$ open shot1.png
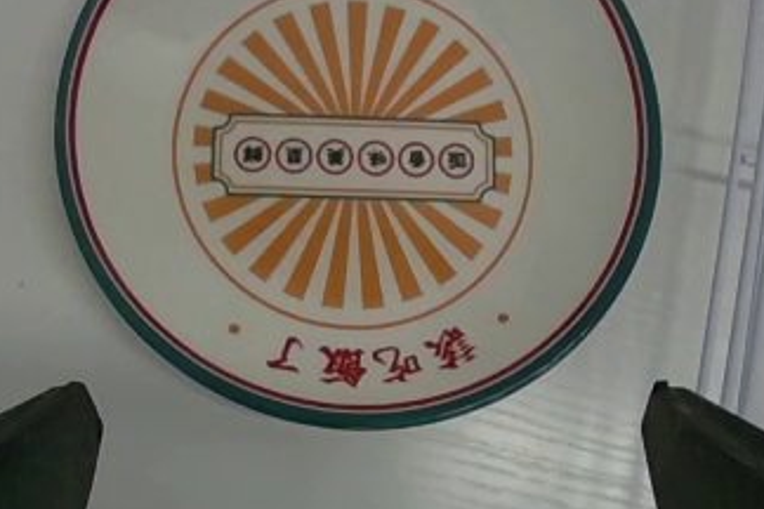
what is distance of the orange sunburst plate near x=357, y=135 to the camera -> 32.0 cm
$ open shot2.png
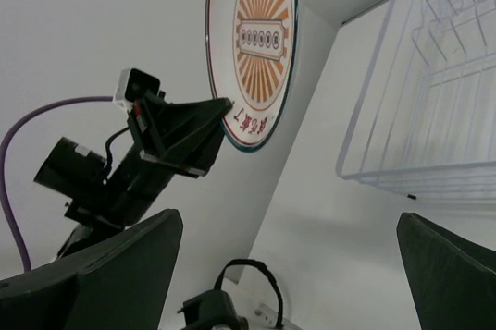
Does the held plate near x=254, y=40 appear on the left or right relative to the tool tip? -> left
